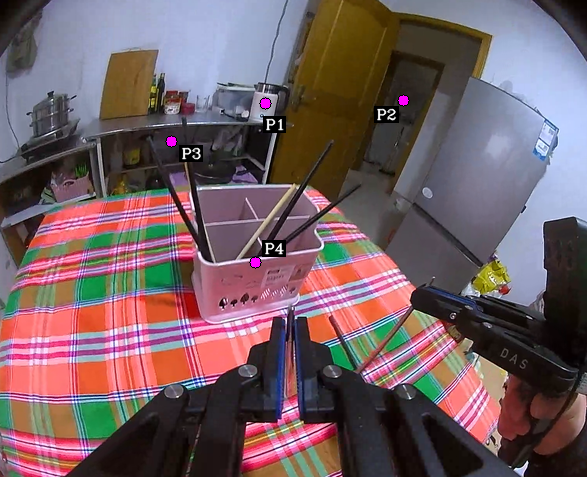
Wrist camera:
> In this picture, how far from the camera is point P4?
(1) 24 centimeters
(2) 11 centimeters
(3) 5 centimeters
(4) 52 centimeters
(1) 24 centimeters
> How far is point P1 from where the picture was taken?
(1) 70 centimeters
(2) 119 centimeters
(2) 119 centimeters
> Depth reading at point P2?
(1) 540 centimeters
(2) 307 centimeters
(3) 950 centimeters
(2) 307 centimeters
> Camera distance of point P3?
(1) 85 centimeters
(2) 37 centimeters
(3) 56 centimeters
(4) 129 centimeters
(4) 129 centimeters
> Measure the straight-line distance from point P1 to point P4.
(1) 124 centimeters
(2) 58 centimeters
(1) 124 centimeters
